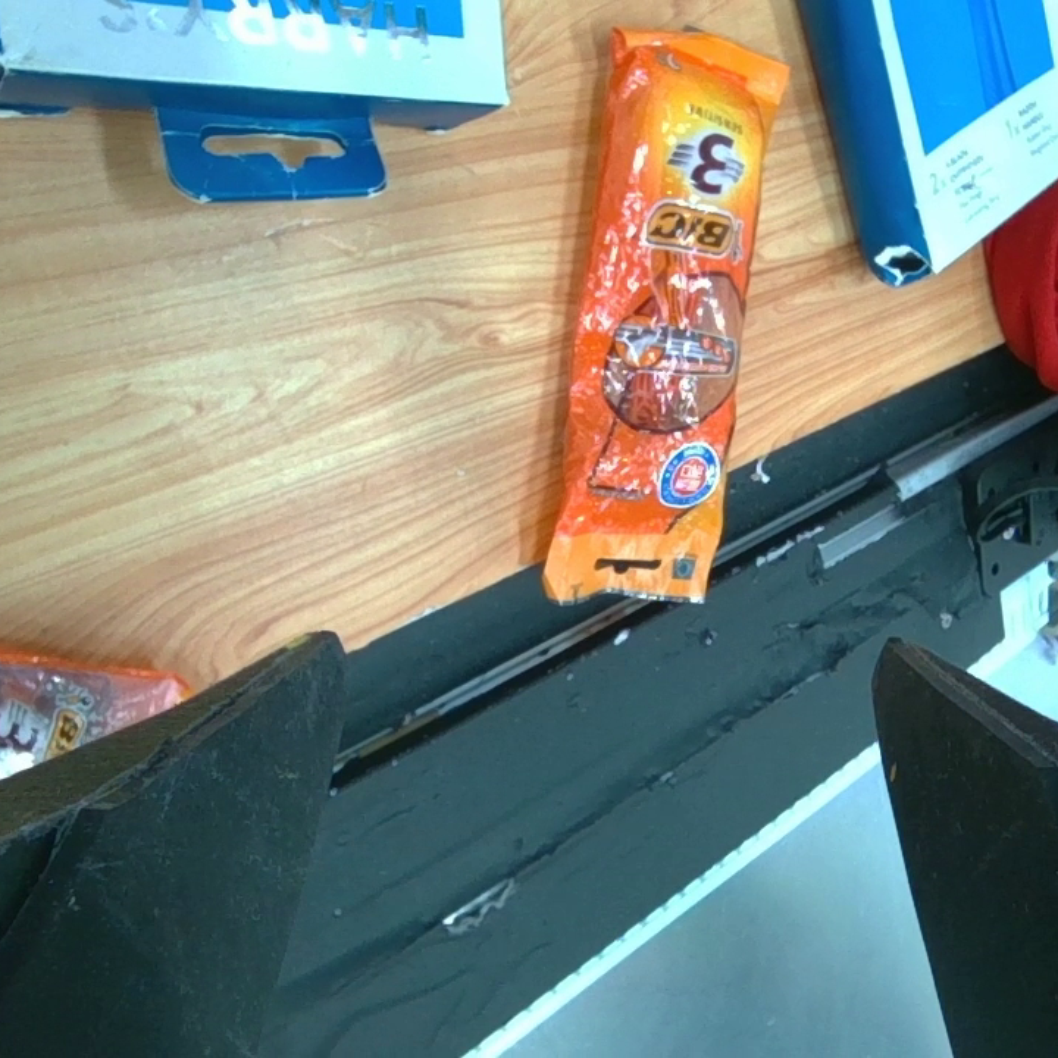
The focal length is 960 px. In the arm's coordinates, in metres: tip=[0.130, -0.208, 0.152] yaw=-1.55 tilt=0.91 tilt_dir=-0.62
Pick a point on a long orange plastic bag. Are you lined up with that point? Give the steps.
Long orange plastic bag: at (695, 90)
Where the gripper would land if lowered vertically: (288, 525)
Offset right in the picture ~ 0.124 m
Offset up in the picture ~ 0.127 m
Picture right, in the arm's axes = (cos(yaw), sin(yaw)) = (cos(-1.55), sin(-1.55)) = (0.021, -1.000)
Picture up, in the arm's axes = (-sin(yaw), cos(yaw)) = (1.000, 0.021)
Move = offset right * picture right + offset up * picture up = 0.124 * (0.021, -1.000) + 0.127 * (1.000, 0.021) = (0.130, -0.121) m
New position = tip + move = (0.130, -0.208) + (0.130, -0.121) = (0.260, -0.329) m
Length of the move = sqrt(0.130**2 + (-0.121)**2) = 0.178 m
Lined up (within 0.02 m)? 0.178 >= 0.02, so no
